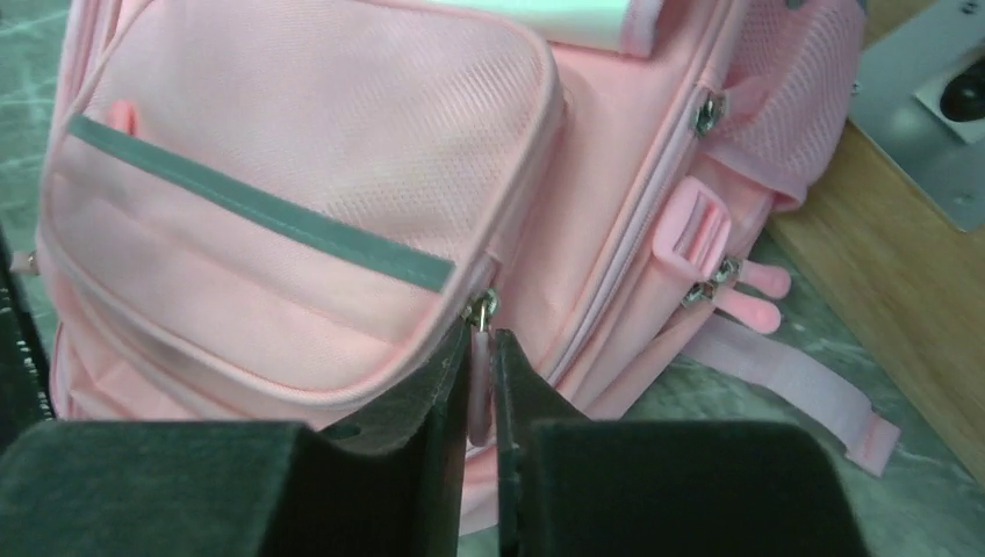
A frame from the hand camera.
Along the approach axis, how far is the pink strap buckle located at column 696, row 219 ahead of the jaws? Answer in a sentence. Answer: The pink strap buckle located at column 696, row 219 lies ahead of the gripper tips, along the gripper axis, by 5.0 cm.
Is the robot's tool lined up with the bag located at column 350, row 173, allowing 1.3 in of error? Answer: No
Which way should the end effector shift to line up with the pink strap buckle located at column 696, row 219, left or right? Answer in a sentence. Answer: Relative to the end effector, the pink strap buckle located at column 696, row 219 falls on the right.
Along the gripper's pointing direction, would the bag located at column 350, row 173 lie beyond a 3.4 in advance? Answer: No
